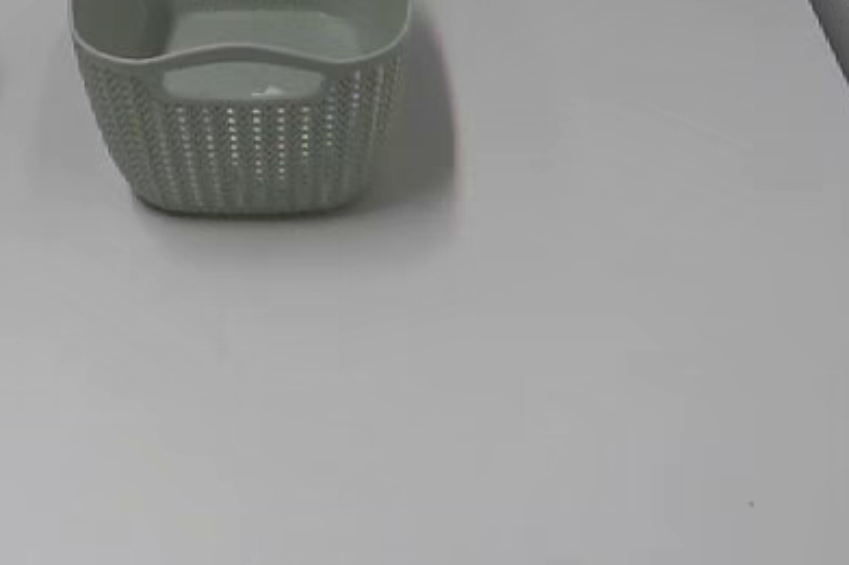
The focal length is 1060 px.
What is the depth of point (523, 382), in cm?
43.0
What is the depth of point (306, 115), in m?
0.44
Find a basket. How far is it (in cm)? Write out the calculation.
Position in the image: (191, 104)
Edges: (85, 86), (399, 86)
Size in the image = 399 - 85 = 314 px
True size ~ 13.0 cm
Distance from the camera = focal length * true size / size in the image = 1060 * 13.0 / 314 = 43.9 cm
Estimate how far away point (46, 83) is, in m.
0.55
